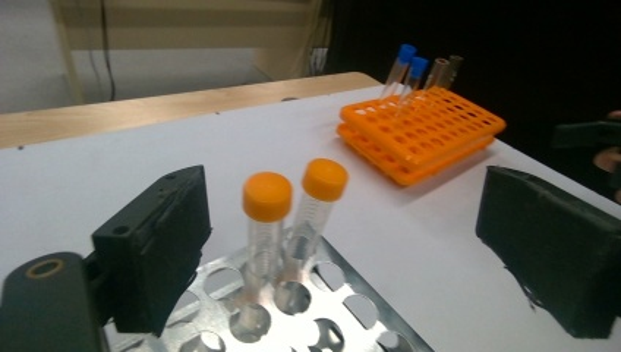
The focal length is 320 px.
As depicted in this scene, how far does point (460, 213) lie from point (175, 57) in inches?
87.99

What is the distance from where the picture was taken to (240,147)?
1.207ft

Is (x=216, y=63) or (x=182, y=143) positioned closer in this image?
(x=182, y=143)

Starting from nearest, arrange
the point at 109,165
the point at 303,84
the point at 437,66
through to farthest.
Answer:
1. the point at 109,165
2. the point at 437,66
3. the point at 303,84

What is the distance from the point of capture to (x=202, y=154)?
1.128 feet

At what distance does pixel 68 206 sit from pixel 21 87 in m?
1.867

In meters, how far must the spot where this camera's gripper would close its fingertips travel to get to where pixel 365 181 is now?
0.261

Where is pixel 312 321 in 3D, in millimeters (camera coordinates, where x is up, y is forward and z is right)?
(-68, 147, 1)

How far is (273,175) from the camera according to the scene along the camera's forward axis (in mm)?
138

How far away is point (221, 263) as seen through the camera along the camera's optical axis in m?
0.160

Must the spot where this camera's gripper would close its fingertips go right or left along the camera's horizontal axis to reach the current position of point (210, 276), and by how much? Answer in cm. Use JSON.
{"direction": "left", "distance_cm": 5.8}

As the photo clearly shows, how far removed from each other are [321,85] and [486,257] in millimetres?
416

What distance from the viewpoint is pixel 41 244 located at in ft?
0.746

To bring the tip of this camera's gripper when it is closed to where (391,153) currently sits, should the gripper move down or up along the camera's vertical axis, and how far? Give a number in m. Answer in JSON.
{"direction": "up", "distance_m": 0.027}

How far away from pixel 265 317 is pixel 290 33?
71.39 inches

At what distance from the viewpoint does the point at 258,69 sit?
2262 mm

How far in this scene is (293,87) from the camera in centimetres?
57.5

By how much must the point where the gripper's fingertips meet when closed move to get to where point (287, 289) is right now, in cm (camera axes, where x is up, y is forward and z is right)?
(-5.4, 4.6, -2.1)

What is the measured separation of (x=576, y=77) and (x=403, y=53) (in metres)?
0.775

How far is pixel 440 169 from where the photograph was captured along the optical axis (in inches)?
15.38

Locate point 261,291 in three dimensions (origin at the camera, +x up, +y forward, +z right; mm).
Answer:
(-56, 154, -24)

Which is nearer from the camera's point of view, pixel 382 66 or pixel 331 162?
pixel 331 162

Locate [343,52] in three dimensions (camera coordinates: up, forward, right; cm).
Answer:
(57.6, 147.8, 15.5)

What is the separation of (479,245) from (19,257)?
1.266ft

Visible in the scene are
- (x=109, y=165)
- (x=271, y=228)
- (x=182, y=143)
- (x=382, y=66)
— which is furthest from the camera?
(x=382, y=66)

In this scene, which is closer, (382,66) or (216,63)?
(382,66)

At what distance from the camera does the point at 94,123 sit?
379 mm
